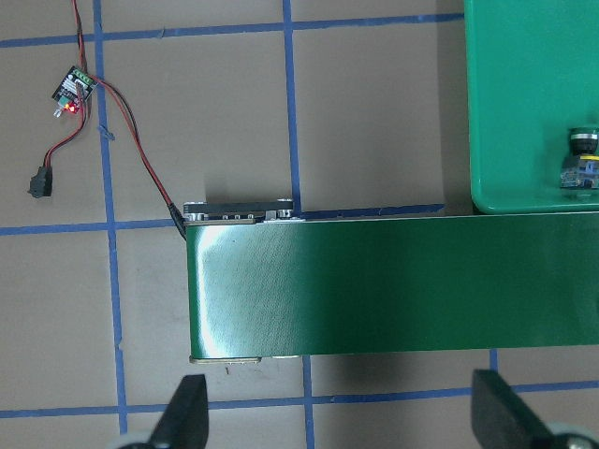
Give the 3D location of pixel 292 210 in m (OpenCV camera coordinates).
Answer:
(-0.011, -0.018, 0.516)

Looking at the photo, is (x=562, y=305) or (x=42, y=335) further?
(x=42, y=335)

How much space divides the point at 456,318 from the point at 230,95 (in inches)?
14.96

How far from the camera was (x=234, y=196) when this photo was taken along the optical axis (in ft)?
1.819

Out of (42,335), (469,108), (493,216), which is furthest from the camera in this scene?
(42,335)

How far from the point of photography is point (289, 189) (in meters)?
0.554

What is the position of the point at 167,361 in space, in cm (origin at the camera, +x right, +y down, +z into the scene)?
(-17.4, 17.5, 56.1)

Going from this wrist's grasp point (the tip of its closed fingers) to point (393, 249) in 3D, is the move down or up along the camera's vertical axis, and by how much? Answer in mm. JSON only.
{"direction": "up", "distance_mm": 32}

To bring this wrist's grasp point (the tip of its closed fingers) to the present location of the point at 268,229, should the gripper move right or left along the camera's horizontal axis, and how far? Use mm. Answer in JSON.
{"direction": "left", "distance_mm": 50}

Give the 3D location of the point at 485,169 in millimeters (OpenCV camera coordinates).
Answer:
(232, -71, 549)

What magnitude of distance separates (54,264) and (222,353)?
26.0 centimetres

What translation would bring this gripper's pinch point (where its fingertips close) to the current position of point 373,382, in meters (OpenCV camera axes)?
(0.080, 0.144, 0.399)

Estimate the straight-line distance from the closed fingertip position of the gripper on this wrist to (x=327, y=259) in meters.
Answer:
0.318

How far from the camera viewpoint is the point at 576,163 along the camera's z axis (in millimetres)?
523

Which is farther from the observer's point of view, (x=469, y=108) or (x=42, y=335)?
(x=42, y=335)

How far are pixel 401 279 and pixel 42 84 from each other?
506 mm

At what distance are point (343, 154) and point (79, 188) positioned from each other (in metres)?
0.340

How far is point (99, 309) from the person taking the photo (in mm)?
559

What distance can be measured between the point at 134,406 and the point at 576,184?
619 millimetres

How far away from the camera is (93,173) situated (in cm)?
55.4

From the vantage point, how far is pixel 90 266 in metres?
0.558

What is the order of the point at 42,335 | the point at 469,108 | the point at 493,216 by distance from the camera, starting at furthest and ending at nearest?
the point at 42,335 > the point at 469,108 > the point at 493,216

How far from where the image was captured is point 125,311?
1.835ft

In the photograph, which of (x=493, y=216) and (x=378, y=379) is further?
(x=378, y=379)

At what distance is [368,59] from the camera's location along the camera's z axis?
54.9 centimetres

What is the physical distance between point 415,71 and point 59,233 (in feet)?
1.636

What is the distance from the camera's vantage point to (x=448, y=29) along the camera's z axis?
0.547 m
